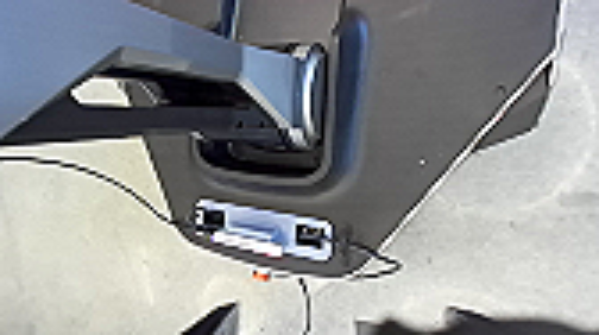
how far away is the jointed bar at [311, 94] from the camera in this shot Roughly 13.7 in from the viewpoint.
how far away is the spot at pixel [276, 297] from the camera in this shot Roughly 34.6 in from the viewpoint.
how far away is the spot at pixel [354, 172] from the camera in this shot Roughly 15.4 in from the viewpoint.
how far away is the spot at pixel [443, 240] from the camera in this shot Roughly 26.1 in from the viewpoint.
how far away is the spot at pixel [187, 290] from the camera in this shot Roughly 40.5 in from the viewpoint.
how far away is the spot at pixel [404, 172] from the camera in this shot Roughly 14.7 in from the viewpoint.
